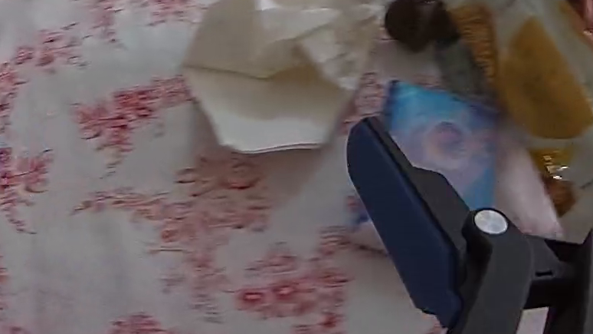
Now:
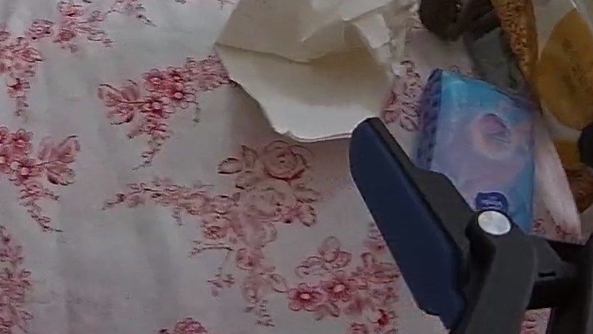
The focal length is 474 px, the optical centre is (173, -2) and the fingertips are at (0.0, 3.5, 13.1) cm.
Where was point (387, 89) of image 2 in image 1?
[345, 101]
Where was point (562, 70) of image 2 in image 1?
[523, 78]
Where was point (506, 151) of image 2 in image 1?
[461, 159]
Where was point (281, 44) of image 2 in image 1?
[239, 62]
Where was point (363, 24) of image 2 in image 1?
[309, 41]
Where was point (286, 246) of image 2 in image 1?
[236, 250]
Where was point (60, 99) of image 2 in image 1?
[38, 118]
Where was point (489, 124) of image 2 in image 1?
[445, 133]
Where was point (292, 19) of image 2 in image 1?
[244, 39]
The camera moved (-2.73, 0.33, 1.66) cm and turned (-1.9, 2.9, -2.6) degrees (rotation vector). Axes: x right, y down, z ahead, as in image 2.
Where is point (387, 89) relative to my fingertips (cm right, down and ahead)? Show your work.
Match in image 1: (345, 101)
Lens distortion: too large to triangulate
Estimated depth: about 17.6 cm
Right of the camera: about 8.7 cm
Down from the camera: about 3.7 cm
Offset = (right, down, depth) - fingertips = (8.7, 3.7, 17.6) - (0.0, 3.5, 13.1) = (8.7, 0.2, 4.5) cm
Between the fingers? no
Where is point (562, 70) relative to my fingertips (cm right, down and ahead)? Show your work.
Match in image 1: (523, 78)
Lens distortion: too large to triangulate
Estimated depth: about 15.0 cm
Right of the camera: about 16.6 cm
Down from the camera: about 3.1 cm
Offset = (right, down, depth) - fingertips = (16.6, 3.1, 15.0) - (0.0, 3.5, 13.1) = (16.6, -0.4, 1.9) cm
Between the fingers? no
